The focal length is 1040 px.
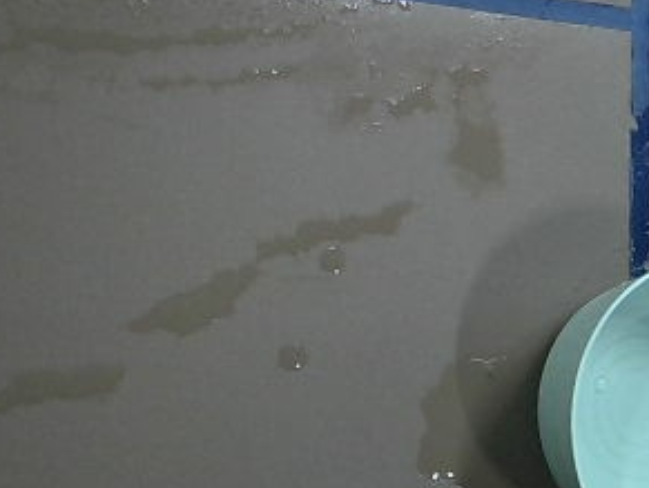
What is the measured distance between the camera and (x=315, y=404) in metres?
0.38

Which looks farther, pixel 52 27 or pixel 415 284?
pixel 415 284

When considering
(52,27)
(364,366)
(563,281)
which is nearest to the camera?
(52,27)

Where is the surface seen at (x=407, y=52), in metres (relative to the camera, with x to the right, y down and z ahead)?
(0.031, -0.073, 0.391)

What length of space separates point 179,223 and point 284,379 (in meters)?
0.07

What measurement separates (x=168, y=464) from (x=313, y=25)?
0.537ft

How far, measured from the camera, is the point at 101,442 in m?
0.35

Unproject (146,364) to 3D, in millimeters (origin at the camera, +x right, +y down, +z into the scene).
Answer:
(-60, 41, 357)

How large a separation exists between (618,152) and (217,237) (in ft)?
0.56

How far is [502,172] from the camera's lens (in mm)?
402

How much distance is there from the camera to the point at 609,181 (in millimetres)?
417

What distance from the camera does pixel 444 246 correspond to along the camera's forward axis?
394 mm

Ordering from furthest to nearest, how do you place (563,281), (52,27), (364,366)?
(563,281), (364,366), (52,27)

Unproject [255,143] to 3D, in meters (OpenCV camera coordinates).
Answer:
(-0.025, -0.036, 0.371)

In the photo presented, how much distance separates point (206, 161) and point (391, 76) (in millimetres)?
78

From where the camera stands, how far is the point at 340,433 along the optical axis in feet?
1.24

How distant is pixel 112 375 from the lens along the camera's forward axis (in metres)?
0.35

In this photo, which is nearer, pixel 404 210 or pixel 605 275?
pixel 404 210

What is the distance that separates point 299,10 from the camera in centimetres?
37.8

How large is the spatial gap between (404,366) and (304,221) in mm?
66

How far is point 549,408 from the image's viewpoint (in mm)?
383

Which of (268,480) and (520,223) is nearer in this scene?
(268,480)

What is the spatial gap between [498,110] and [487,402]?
113 millimetres
